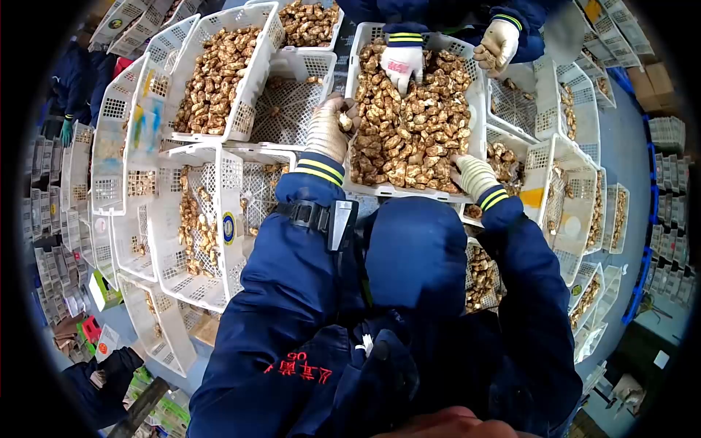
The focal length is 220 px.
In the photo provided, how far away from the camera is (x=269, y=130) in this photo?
2.513 ft

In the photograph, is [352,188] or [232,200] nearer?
[352,188]

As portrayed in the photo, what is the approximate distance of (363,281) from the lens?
1.436ft

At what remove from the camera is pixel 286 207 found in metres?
0.295

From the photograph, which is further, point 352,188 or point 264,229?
point 352,188

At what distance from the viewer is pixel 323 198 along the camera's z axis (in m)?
0.291

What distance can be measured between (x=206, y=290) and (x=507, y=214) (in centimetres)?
86.8

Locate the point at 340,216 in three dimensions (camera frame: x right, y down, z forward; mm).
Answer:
(-28, 0, 288)

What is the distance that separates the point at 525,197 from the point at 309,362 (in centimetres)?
77.1

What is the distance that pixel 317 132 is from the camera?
0.306 meters

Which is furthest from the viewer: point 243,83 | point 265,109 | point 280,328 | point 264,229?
point 265,109

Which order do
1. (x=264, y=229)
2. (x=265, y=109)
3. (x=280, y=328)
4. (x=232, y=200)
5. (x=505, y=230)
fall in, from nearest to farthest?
(x=280, y=328)
(x=264, y=229)
(x=505, y=230)
(x=232, y=200)
(x=265, y=109)

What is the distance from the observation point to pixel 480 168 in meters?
0.426

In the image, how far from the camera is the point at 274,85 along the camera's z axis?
0.716 m

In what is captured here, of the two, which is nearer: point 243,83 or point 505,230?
point 505,230

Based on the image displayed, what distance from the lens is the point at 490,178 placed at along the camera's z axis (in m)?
0.424

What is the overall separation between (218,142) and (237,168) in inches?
5.45

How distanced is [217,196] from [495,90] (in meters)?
1.123

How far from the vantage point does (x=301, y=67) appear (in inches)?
26.05

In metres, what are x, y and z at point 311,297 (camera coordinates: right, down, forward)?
(-0.067, 0.106, 0.274)

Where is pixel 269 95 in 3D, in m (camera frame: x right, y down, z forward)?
(-0.375, -0.488, 0.747)

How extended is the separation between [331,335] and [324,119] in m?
0.292

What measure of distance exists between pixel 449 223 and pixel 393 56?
1.317 feet
